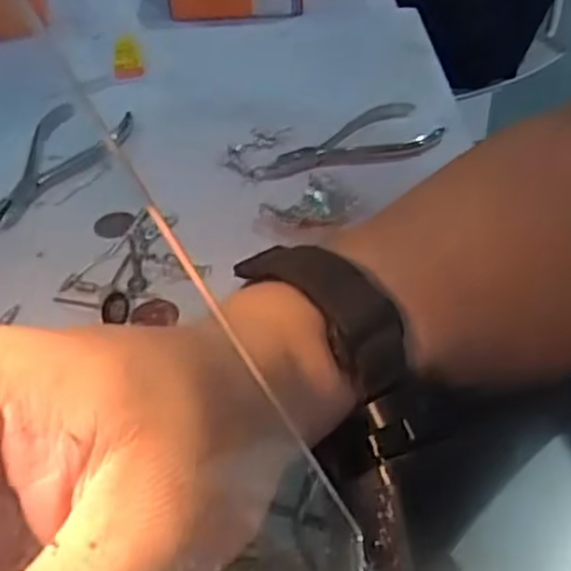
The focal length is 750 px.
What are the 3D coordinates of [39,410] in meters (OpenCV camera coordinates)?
(-0.050, 0.026, 0.158)

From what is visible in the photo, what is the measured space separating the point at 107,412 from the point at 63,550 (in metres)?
0.03

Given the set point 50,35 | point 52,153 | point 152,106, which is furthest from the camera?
point 50,35

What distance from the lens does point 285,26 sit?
0.63 metres

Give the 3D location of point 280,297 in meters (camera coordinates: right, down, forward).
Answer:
(-0.002, 0.003, 0.230)

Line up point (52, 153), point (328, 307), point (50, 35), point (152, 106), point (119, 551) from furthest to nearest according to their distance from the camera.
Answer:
point (50, 35)
point (152, 106)
point (52, 153)
point (328, 307)
point (119, 551)

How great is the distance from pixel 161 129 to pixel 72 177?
0.250 feet

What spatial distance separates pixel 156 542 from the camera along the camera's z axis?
0.510ft

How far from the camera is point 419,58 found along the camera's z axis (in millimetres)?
592

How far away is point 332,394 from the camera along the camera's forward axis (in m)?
0.22

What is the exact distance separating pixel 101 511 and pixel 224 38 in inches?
20.65

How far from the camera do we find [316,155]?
464mm

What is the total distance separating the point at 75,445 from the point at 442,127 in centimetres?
38.0

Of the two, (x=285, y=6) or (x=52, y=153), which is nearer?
(x=52, y=153)

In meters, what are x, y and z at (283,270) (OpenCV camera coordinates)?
(-0.001, -0.005, 0.242)

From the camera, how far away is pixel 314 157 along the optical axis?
463 mm

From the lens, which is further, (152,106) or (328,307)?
(152,106)

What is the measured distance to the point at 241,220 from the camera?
42.7cm

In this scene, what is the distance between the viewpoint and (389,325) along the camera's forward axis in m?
0.24

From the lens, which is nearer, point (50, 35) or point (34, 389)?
point (34, 389)

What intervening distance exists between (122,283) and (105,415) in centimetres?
22.4

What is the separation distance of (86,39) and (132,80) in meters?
0.11

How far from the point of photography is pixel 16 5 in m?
0.61
